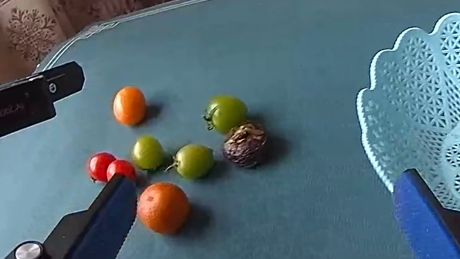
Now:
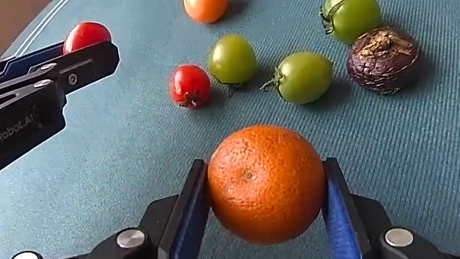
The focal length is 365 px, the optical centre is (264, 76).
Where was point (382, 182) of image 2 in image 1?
[244, 225]
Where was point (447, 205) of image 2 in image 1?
[287, 236]
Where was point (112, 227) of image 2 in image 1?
out of view
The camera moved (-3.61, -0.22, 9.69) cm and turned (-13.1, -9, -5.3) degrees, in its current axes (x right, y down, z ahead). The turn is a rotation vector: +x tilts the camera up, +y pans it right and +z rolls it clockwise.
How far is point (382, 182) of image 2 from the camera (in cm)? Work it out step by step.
Same point in image 1: (244, 225)
Lens distortion: too large to triangulate
Depth by eye ≈ 15.7 cm
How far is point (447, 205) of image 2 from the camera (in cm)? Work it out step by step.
Same point in image 1: (287, 236)
Lens distortion: too large to triangulate
Depth by eye ≈ 13.7 cm
